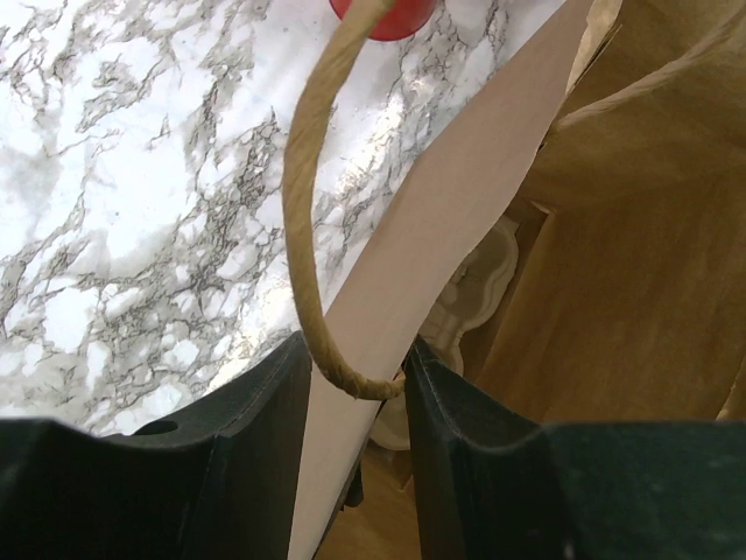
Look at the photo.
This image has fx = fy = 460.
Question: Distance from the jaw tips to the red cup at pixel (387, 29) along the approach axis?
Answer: 35.6 centimeters more.

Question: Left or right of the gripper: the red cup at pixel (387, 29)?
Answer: I'm going with right.

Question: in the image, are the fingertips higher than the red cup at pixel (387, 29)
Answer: No.

